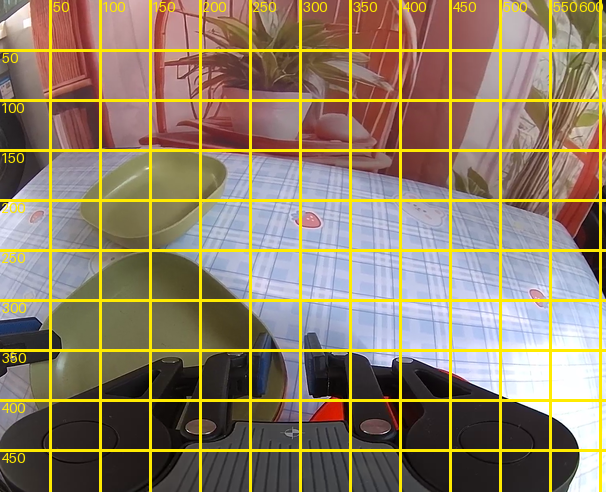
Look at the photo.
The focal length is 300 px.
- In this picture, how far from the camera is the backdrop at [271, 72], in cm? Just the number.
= 39.3
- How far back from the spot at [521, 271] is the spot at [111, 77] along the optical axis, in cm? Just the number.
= 11.9
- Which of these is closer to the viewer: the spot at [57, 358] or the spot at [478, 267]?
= spot at [57, 358]
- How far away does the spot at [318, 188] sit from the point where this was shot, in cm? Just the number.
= 34.0
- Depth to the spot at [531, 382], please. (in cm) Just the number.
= 18.0
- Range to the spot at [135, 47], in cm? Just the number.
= 35.6
